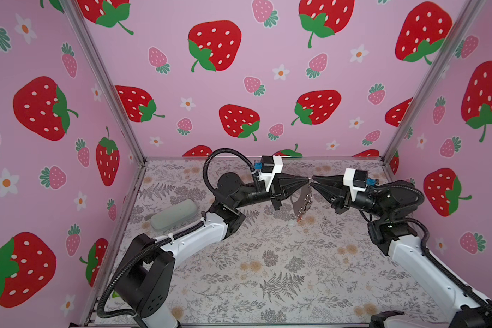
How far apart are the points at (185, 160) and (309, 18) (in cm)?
77.5
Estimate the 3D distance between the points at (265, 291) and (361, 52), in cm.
88.7
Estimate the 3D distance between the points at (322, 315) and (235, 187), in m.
0.53
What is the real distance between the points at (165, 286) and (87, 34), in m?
0.83
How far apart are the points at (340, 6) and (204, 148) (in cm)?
77.0
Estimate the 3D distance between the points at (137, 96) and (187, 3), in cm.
40.0
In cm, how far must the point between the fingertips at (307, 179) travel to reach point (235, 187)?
19.3
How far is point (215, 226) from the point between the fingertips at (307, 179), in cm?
25.8
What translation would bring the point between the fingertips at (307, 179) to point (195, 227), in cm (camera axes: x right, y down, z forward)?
-26.6, 10.6, -9.7
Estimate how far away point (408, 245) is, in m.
0.55
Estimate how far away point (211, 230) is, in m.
0.58
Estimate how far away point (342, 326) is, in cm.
77.7
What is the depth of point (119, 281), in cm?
47.2
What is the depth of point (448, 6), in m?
0.80
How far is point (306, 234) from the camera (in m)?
0.99
